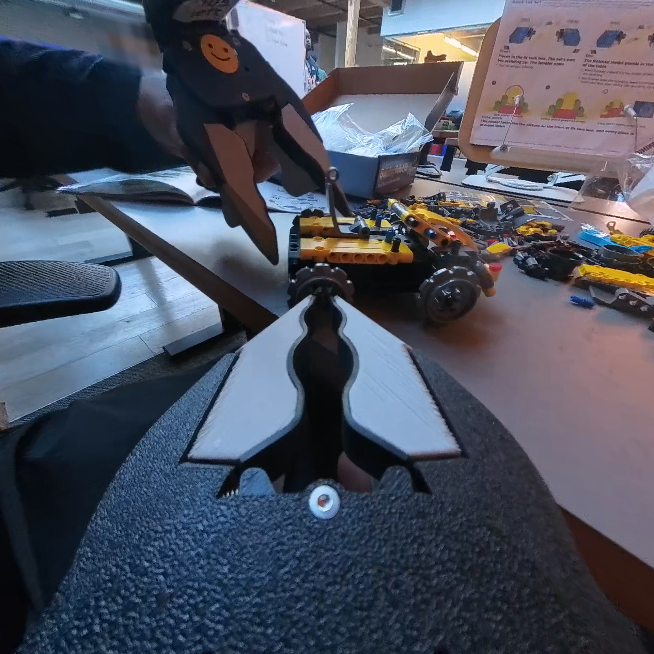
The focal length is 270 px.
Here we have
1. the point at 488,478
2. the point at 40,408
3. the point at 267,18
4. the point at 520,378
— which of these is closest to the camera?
the point at 488,478

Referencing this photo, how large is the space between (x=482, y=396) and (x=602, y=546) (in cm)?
6.2

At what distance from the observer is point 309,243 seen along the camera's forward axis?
0.18 metres

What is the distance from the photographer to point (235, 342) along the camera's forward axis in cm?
118.0

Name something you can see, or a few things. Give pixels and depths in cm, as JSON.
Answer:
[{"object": "open booklet", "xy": [142, 187], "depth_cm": 36.3}, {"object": "chair armrest", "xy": [53, 285], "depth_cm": 23.9}, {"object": "upright grey lever", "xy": [331, 204], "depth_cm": 19.1}, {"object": "instruction sheet", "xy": [566, 71], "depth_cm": 45.8}]

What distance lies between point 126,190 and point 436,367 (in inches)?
17.76

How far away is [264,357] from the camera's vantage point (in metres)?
0.09

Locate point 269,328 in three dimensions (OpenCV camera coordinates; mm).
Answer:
(-22, 1, 108)

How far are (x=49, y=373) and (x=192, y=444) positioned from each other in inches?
51.74

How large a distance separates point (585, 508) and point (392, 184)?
1.541 ft

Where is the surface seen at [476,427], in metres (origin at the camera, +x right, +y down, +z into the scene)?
(0.038, 0.026, 0.070)

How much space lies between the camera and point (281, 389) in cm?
8.1

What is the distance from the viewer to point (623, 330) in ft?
0.63

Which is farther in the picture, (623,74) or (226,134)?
(623,74)

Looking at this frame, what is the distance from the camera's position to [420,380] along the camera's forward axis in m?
0.08

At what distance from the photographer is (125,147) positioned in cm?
25.1

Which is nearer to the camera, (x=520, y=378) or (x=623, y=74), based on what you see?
(x=520, y=378)

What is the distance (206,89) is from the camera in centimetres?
18.4
